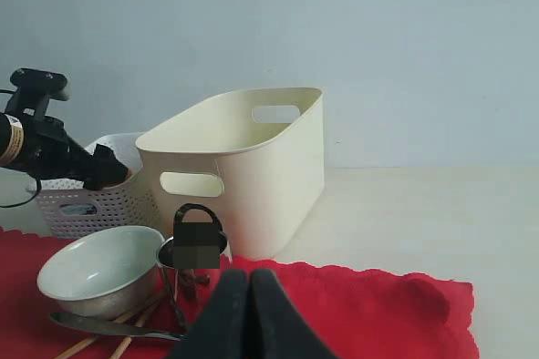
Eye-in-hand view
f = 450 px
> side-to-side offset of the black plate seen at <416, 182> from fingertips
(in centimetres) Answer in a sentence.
I don't see a black plate.
